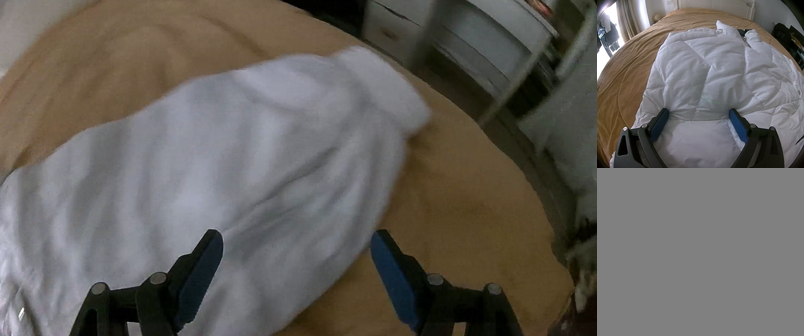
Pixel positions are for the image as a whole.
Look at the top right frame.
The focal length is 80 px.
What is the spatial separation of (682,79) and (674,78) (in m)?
0.012

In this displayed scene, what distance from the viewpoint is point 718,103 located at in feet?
0.354

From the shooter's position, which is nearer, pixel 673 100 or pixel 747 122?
pixel 747 122

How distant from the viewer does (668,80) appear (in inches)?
4.57

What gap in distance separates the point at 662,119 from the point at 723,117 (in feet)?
0.286

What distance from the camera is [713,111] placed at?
10.8 cm

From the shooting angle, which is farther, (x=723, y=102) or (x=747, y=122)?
(x=723, y=102)

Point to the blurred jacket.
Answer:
[713, 67]

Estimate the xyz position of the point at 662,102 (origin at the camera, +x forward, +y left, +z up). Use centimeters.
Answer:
(11.0, 5.5, -2.6)

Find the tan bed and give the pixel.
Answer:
[629,62]

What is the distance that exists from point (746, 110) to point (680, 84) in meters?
0.109

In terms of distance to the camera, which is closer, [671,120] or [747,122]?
[747,122]

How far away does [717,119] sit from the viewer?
0.110m

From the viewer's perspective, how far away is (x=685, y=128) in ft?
0.314

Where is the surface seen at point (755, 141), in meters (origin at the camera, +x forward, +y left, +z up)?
(0.039, -0.046, -0.045)

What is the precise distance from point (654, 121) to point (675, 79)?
67 mm

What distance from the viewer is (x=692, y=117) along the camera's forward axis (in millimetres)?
106

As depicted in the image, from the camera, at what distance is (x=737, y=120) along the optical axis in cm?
8.1

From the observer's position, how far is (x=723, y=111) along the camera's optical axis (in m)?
0.109
